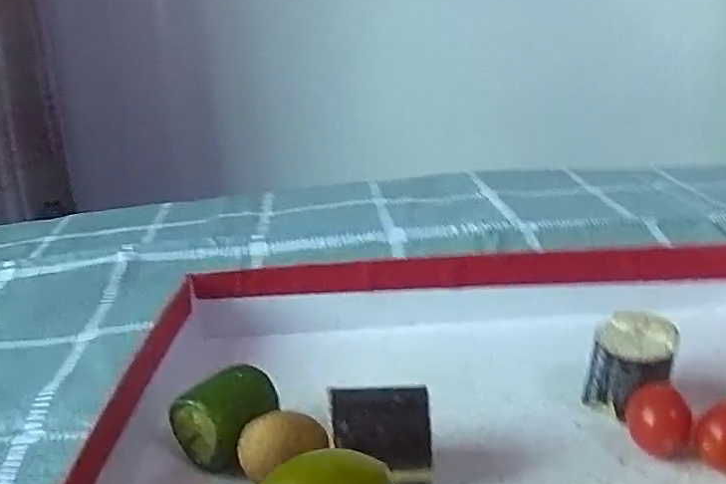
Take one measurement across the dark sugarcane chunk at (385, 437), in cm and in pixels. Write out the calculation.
True size: about 3.2 cm
Opposite edges: (334, 439), (432, 436)
Size in the image = sqrt((432 - 334)^2 + (439 - 436)^2) = 98 px
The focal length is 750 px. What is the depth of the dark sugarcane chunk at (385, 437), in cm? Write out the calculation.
Depth = focal length * true size / size in the image = 750 * 3.2 / 98 = 24.5 cm
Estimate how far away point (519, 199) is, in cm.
56.4
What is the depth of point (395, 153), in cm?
117.2
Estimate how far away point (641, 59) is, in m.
1.017
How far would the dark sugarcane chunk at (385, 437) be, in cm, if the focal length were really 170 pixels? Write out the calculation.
Depth = focal length * true size / size in the image = 170 * 3.2 / 98 = 5.6 cm
